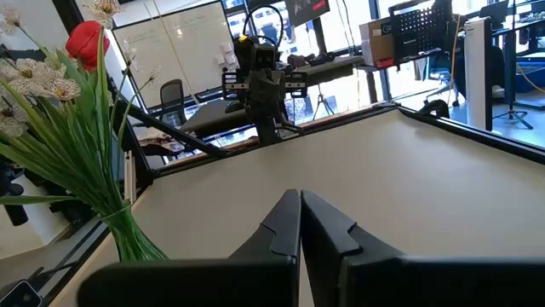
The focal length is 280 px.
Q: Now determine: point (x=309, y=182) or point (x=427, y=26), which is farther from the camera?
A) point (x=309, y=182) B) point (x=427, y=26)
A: B
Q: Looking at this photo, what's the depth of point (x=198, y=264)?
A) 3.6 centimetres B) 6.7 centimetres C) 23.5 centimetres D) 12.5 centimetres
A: A
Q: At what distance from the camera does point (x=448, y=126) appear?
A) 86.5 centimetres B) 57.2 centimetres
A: B
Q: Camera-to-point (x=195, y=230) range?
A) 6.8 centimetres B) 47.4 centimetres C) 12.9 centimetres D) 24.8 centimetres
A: B
